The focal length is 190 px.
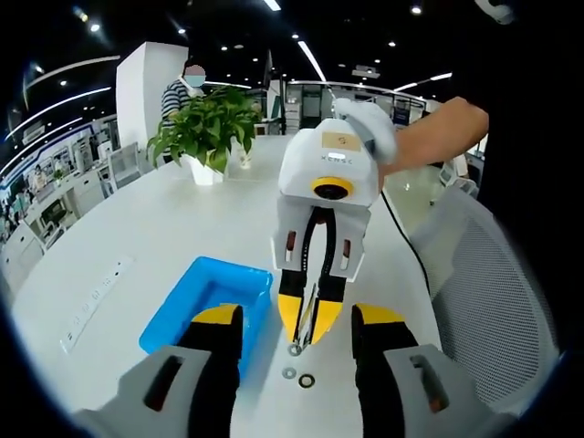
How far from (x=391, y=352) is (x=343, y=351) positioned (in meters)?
0.18

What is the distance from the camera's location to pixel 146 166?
6.647ft

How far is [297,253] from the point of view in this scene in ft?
0.54

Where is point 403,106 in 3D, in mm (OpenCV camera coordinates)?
(3383, -3532, 4559)

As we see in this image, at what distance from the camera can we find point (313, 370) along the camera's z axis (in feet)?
0.57

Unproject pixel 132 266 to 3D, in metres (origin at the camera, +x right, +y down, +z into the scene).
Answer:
(-0.340, 0.100, 0.286)

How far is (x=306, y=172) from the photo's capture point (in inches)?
4.50

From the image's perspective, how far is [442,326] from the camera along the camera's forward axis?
0.21 m

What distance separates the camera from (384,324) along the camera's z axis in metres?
0.08

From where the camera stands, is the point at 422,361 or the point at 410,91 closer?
the point at 422,361

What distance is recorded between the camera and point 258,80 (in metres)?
4.45

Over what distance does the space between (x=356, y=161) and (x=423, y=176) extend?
14.840 ft

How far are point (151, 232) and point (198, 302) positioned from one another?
0.935 feet

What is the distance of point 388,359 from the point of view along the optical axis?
5.0 cm

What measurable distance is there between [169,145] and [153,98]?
9.230 ft

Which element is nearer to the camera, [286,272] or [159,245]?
[286,272]

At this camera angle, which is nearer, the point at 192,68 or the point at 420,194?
the point at 192,68

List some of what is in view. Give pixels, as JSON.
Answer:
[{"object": "mesh chair", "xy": [493, 275]}, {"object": "tweezers", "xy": [310, 323]}]
